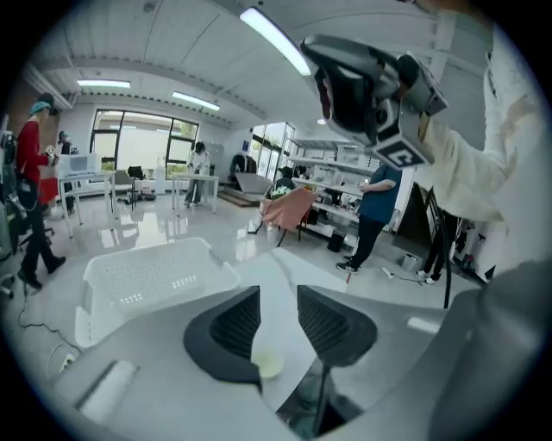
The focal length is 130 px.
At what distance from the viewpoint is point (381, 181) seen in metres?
1.132

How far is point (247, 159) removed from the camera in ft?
16.887

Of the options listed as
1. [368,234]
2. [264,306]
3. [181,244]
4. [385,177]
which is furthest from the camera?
[368,234]

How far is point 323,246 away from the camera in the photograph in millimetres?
2183

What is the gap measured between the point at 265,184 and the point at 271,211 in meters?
3.744

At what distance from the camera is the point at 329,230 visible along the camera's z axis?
2.326 metres

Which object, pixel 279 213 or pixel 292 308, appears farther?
pixel 279 213

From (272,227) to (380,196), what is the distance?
186.5cm

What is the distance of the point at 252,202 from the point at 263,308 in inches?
139.73

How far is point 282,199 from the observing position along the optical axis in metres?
1.618

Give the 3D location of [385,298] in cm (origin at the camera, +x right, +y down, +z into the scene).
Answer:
(123.1, 89.0, 114.1)

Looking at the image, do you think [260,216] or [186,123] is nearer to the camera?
[260,216]

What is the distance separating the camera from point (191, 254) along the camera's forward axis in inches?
15.61

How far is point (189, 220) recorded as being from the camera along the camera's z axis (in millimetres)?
2006

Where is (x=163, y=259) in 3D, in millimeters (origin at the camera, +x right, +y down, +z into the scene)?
(-367, 119, 324)

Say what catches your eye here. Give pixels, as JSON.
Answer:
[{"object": "cup", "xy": [268, 363]}]

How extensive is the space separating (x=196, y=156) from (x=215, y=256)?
10.320 ft

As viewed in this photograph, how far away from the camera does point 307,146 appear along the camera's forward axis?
2755 millimetres
